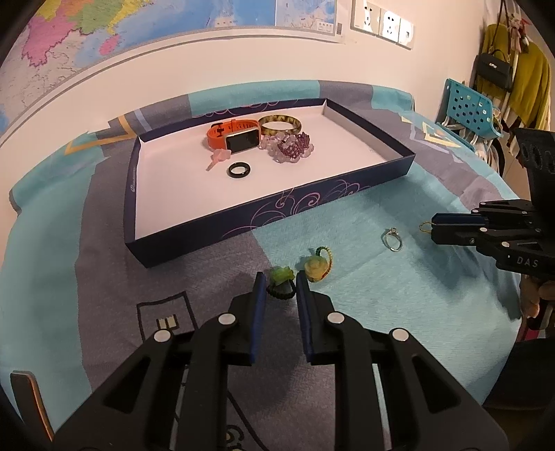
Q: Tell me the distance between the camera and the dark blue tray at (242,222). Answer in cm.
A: 15 centimetres
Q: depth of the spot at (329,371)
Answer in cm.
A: 10 centimetres
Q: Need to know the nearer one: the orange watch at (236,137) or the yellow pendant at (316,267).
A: the yellow pendant
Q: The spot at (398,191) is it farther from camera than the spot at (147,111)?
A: no
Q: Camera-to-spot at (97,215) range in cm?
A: 16 centimetres
